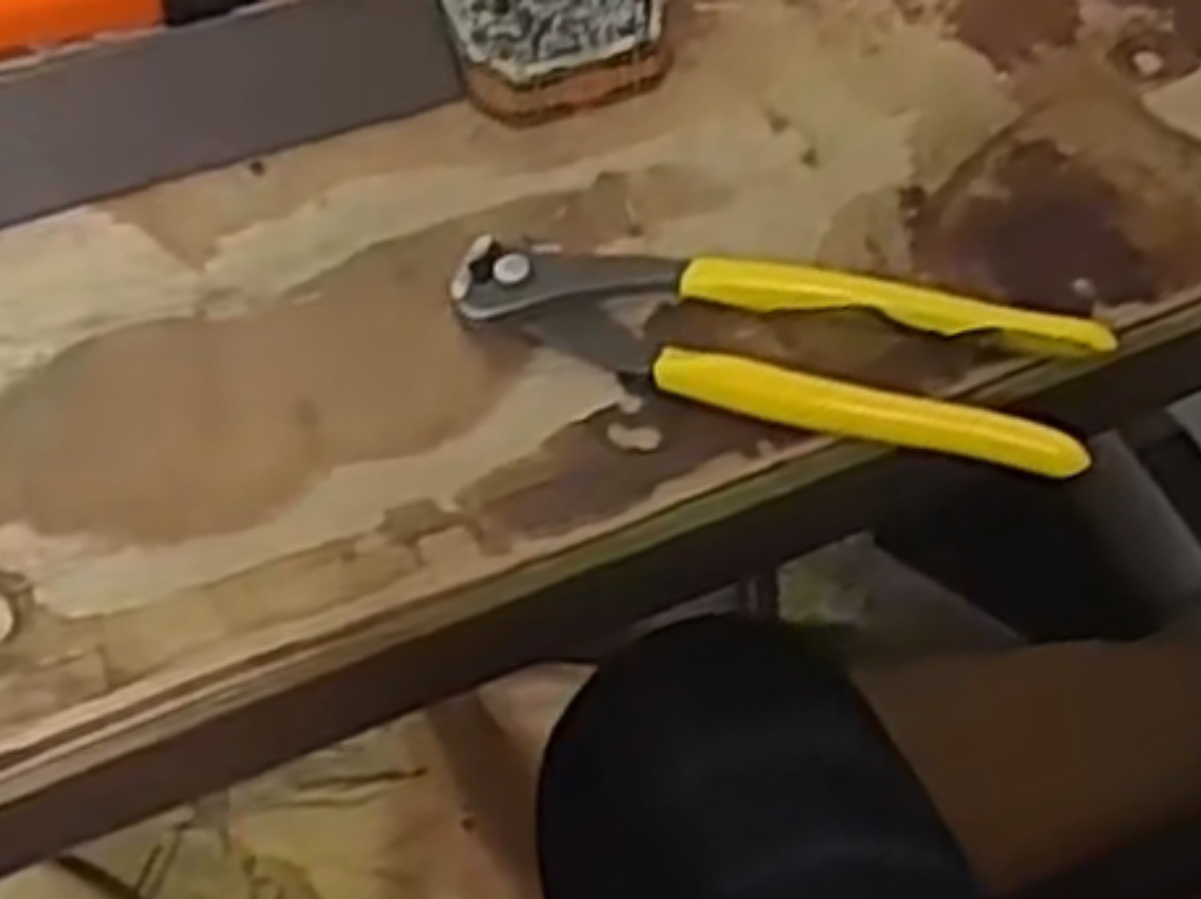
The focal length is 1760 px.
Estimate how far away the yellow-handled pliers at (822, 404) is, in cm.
45.3
